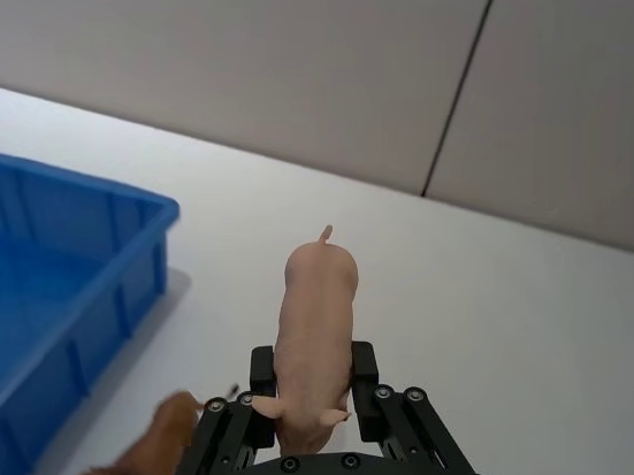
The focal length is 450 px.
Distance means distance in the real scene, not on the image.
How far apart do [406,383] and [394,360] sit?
2.0 centimetres

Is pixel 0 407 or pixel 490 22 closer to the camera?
pixel 0 407

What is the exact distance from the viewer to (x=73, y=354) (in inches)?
9.05

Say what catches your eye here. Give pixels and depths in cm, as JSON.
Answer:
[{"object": "pale pink pig-like toy doll", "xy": [319, 301], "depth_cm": 16.7}]

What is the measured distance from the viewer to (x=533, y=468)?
27.5 centimetres

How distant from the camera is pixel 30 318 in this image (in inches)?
11.65

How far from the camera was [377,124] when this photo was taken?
51.3 cm

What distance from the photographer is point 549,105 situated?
0.462 metres

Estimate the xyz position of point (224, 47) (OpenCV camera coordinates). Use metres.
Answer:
(-0.102, -0.211, 0.501)

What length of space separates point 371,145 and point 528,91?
6.62 inches

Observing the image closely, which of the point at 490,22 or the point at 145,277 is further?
the point at 490,22

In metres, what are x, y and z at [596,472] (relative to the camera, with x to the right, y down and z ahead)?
(0.171, 0.144, 0.280)

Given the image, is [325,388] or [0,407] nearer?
[325,388]

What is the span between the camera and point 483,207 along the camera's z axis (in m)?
0.537

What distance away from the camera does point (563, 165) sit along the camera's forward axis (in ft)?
1.605

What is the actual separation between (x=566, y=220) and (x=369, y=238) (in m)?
0.243

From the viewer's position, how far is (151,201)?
308 mm

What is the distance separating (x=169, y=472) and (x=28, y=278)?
212mm
